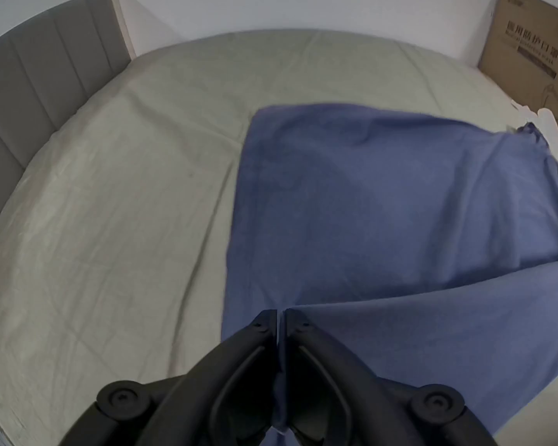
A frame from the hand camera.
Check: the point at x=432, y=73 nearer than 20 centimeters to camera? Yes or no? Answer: No.
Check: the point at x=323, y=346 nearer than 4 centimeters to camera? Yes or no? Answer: No.
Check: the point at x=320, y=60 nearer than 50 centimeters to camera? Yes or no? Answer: Yes.
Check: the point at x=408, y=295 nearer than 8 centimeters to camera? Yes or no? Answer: No.
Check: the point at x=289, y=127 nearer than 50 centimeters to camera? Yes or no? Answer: Yes.
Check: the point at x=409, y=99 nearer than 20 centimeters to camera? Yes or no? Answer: No.
